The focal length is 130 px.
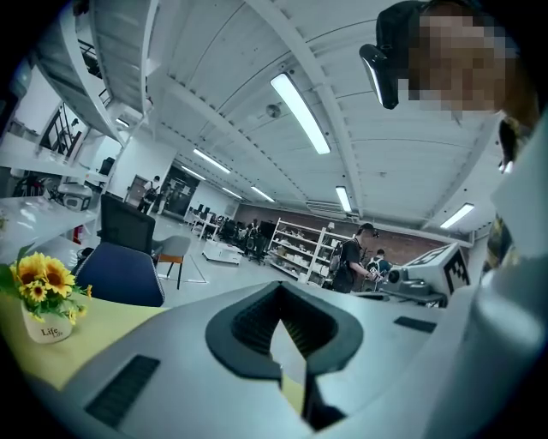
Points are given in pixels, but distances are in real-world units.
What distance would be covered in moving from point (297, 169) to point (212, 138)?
2405mm

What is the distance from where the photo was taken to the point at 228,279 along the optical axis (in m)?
2.41

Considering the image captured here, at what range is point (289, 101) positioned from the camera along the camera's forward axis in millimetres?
1141

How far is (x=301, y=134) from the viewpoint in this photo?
6.657ft

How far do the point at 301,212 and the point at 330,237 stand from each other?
142.0cm

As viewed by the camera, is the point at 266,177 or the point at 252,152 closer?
the point at 252,152

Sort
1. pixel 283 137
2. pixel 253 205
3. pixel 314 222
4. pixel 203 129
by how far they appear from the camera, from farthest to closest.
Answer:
pixel 253 205 → pixel 314 222 → pixel 203 129 → pixel 283 137

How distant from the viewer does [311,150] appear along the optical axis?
2337mm

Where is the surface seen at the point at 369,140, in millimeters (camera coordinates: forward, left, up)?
(1521, -1400, 1173)

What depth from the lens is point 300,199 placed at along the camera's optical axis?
14.617 ft

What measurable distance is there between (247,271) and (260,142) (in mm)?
3266

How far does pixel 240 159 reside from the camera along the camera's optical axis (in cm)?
357.1

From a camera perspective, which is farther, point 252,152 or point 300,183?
point 300,183

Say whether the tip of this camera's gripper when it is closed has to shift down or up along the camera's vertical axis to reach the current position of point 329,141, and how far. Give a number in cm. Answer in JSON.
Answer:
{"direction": "up", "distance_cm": 137.0}

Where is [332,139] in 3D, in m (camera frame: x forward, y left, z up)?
(1.868, -0.942, 1.319)

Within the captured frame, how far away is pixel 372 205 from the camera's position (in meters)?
3.20

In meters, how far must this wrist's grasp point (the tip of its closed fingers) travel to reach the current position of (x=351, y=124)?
2.17

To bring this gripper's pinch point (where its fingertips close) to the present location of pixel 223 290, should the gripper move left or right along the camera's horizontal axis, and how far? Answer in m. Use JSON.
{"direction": "left", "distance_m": 0.906}

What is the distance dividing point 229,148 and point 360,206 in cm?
393.2

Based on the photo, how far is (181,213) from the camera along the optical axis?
4.62m

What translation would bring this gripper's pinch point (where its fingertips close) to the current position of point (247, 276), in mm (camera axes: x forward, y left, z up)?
(2893, 713, -1398)

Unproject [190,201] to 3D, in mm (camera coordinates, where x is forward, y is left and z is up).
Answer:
(4814, 3596, 713)

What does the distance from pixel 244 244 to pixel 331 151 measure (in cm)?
388.7

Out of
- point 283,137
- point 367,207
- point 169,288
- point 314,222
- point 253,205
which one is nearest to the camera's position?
point 169,288

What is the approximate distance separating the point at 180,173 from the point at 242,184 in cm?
281.5

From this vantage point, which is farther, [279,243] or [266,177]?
[279,243]

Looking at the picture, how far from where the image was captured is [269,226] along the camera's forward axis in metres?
4.87
